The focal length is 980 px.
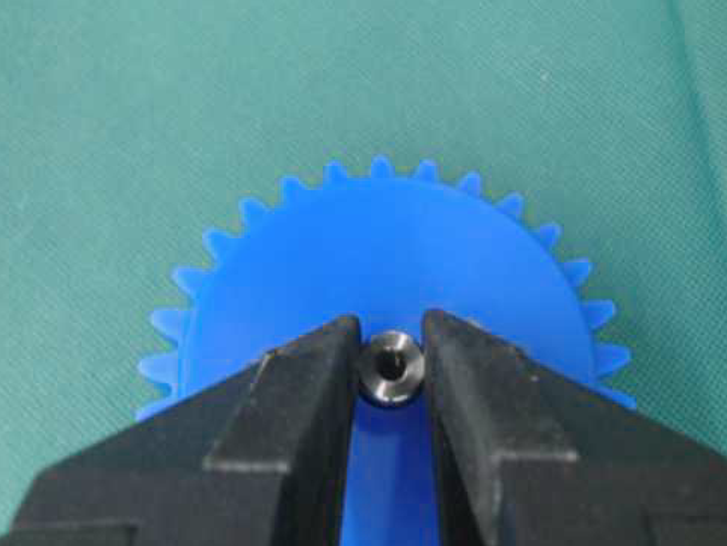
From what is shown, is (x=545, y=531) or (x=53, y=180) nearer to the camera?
(x=545, y=531)

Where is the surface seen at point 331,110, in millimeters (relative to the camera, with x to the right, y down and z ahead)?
(-7, -36, 217)

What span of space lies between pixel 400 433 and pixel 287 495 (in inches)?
2.67

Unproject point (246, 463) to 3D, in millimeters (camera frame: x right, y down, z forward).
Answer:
(-11, 18, 92)

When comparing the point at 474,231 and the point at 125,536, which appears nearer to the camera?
the point at 125,536

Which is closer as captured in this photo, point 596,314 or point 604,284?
point 596,314

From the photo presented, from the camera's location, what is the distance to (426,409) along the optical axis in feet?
0.514

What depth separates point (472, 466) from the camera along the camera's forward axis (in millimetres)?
108

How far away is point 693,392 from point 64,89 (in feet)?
0.491

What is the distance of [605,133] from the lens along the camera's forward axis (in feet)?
0.708

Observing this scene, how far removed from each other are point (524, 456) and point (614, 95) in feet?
0.471

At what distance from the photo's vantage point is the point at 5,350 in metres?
0.202

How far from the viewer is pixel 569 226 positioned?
0.210 metres

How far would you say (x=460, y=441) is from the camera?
11.9 cm

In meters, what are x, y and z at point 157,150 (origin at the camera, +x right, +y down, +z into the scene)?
(-0.045, -0.027, 0.214)

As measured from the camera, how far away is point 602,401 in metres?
0.108

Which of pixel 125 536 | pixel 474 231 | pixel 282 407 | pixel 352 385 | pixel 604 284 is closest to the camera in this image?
pixel 125 536

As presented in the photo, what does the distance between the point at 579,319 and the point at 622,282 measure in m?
0.044

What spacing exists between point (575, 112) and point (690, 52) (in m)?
0.031

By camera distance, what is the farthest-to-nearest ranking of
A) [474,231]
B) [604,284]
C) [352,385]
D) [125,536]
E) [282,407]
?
[604,284] > [474,231] > [352,385] > [282,407] > [125,536]

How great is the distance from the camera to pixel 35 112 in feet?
0.711

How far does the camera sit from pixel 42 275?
206 millimetres

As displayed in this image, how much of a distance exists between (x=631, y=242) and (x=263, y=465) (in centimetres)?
13.7
